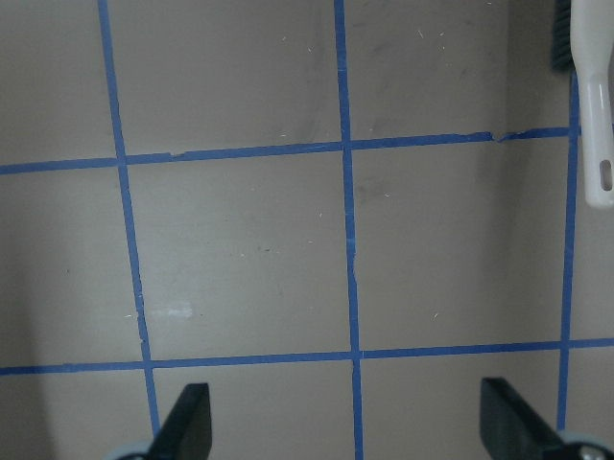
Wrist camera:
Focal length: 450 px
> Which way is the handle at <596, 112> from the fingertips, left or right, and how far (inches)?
Right 9.6 in.
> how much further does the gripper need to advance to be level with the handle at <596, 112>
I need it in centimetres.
About 25.7 cm.
